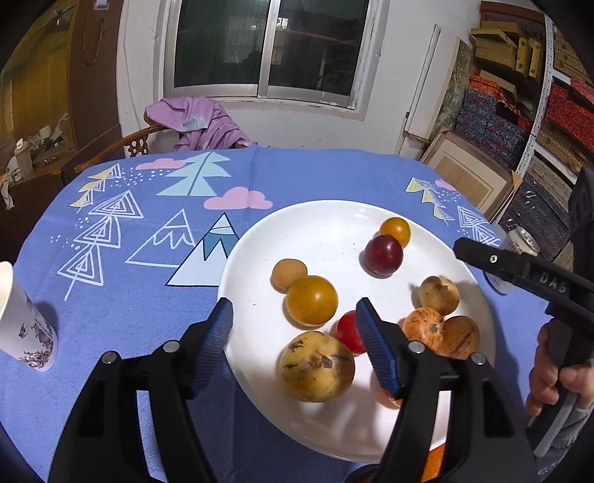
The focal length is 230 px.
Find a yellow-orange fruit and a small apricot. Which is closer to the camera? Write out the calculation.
Yellow-orange fruit: at (311, 300), depth ~ 15.3 cm
Small apricot: at (289, 273), depth ~ 17.8 cm
Compare the depths: 15.3 < 17.8
Closer to the camera: yellow-orange fruit
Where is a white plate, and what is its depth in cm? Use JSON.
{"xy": [327, 230], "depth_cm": 24.6}
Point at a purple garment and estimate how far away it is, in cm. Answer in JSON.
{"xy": [201, 123], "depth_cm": 74.6}
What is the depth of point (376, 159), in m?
0.47
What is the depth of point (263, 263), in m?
0.20
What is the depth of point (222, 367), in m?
0.14
